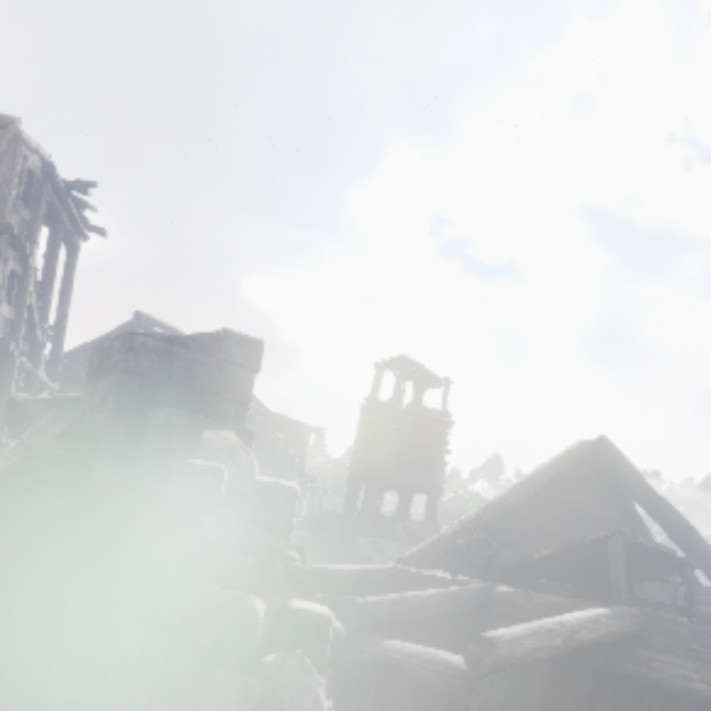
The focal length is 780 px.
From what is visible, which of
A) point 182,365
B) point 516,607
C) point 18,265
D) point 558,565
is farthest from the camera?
point 18,265

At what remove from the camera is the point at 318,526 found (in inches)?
1233

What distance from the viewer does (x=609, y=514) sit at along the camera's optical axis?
16627 mm

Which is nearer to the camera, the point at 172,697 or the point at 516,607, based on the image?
the point at 172,697

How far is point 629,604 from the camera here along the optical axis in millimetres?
10206

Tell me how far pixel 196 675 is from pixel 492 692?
4.30 m

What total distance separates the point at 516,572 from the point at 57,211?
18.4 m

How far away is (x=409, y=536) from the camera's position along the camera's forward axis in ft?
100

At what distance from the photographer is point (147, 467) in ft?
20.4

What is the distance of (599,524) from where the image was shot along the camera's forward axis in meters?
16.4

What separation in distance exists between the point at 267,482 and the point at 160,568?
3.33ft

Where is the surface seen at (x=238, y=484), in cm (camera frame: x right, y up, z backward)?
(-88, -98, -563)

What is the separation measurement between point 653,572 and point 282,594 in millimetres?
7763

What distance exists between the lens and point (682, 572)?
35.1 ft

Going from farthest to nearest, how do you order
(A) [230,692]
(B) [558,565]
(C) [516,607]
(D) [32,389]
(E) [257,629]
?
(D) [32,389], (B) [558,565], (C) [516,607], (E) [257,629], (A) [230,692]

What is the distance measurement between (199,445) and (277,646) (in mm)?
1752

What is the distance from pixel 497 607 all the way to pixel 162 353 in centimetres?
643

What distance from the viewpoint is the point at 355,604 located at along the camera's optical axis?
961 cm

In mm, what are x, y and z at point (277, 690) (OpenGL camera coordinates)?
(-454, -1938, -4253)

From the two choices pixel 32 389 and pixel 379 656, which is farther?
pixel 32 389

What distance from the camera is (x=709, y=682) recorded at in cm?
818

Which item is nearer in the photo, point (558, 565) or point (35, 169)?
point (558, 565)

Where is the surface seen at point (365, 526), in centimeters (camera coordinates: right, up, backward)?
(31, -715, -3144)
